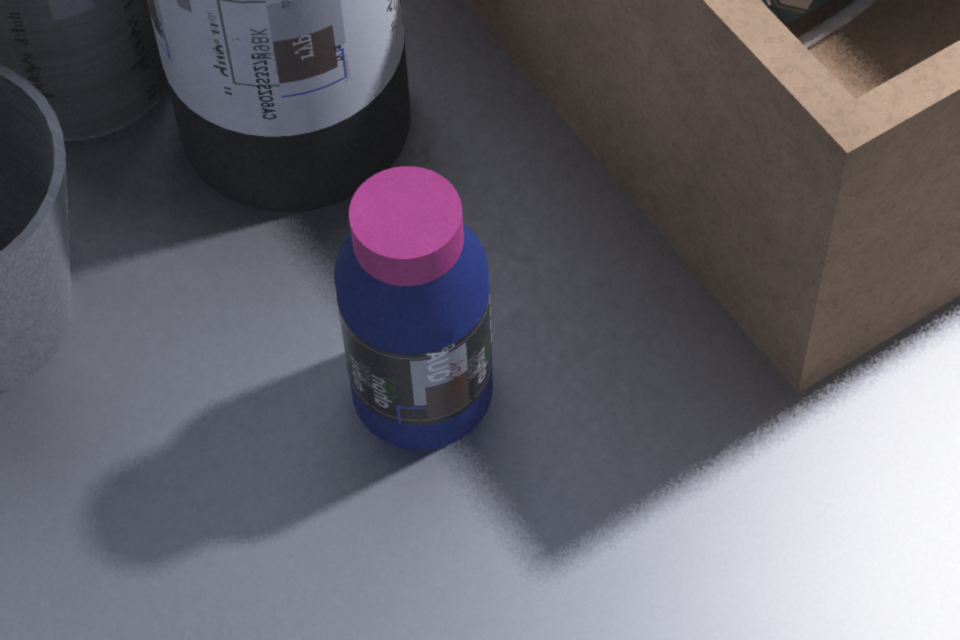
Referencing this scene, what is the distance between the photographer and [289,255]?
65.8 centimetres

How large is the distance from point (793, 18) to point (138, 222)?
0.723ft

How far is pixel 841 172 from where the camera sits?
533 millimetres

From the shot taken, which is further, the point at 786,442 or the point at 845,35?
the point at 845,35

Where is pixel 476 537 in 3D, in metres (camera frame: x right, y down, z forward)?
(-0.001, 0.063, 0.603)

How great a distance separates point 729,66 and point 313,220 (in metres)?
0.164

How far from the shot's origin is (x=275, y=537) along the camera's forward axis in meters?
0.605

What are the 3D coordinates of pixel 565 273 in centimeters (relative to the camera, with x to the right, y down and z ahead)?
(2.7, -1.4, 65.1)

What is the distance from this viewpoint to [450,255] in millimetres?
554

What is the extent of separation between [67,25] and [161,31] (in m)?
0.035

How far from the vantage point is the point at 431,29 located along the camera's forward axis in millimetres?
705

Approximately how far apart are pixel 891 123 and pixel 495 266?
162 mm

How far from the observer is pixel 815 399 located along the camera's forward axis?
0.625m

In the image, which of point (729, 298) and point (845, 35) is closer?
point (729, 298)

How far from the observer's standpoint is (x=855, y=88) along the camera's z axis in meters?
0.683

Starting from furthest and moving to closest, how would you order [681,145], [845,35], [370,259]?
[845,35] → [681,145] → [370,259]

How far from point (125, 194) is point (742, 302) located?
0.201 meters

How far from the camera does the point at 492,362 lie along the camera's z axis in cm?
63.5

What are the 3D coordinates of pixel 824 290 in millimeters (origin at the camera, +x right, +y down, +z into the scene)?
(96, -8, 581)

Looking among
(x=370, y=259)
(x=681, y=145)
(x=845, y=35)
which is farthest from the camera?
(x=845, y=35)

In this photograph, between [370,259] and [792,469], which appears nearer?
[370,259]

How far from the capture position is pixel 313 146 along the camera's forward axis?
0.639 m

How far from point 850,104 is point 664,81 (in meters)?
0.080
